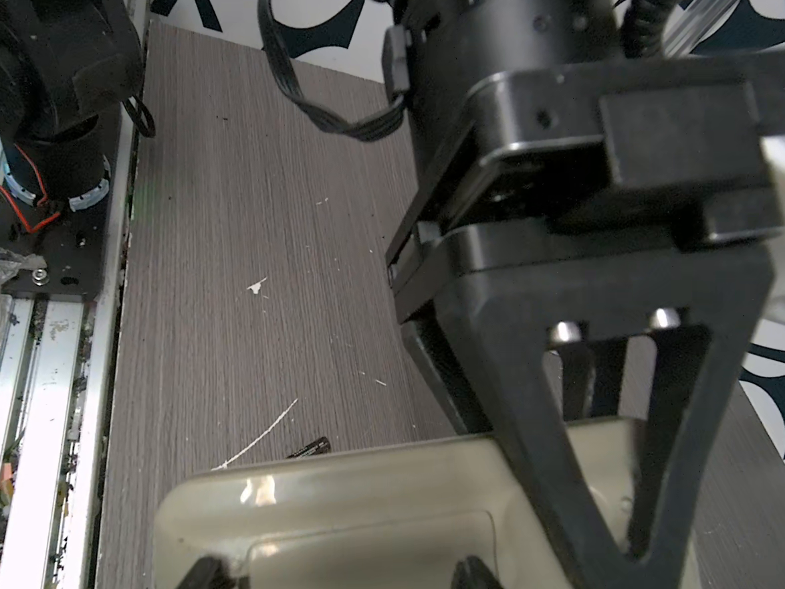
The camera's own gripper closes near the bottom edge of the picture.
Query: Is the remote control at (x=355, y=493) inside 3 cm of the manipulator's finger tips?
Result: yep
